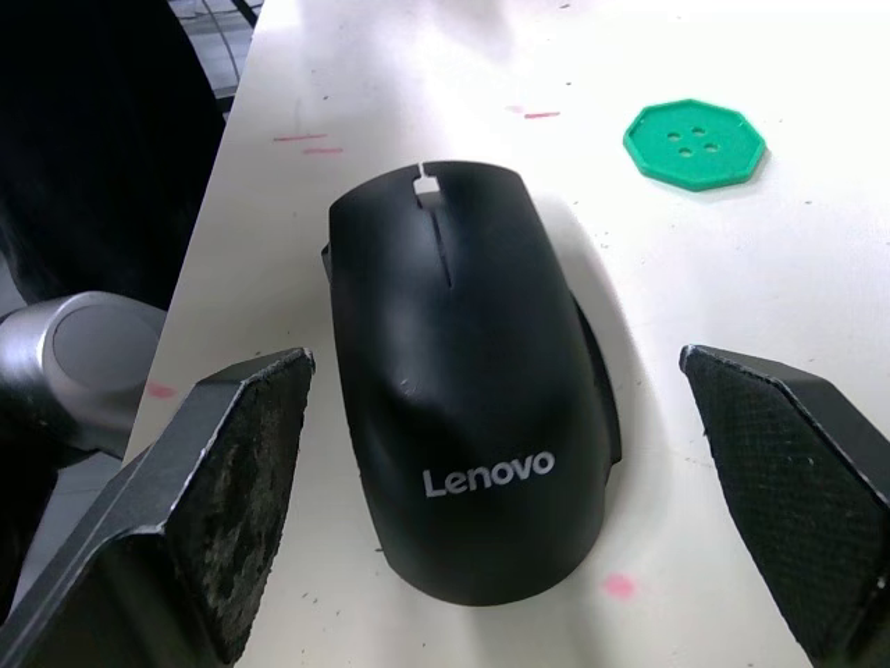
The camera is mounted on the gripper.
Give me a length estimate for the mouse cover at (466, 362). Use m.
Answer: Approx. 0.112 metres.
